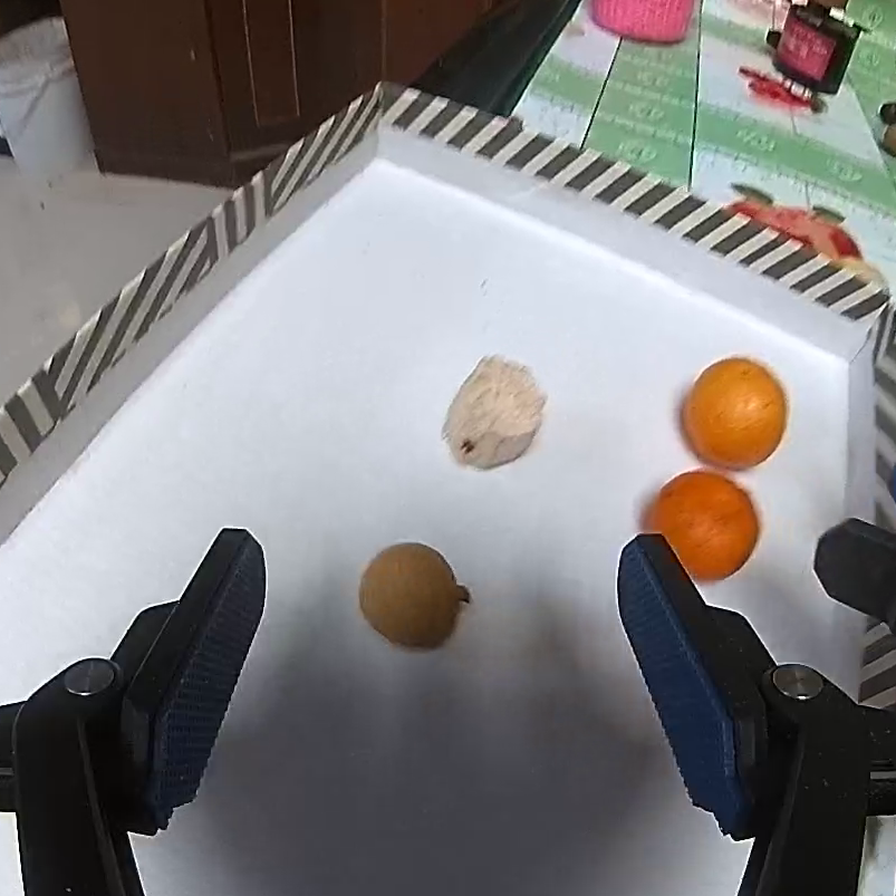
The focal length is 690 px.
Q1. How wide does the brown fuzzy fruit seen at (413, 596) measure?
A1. Close to 2.5 cm.

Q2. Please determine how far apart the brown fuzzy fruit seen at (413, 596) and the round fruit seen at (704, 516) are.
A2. It's about 7.6 cm.

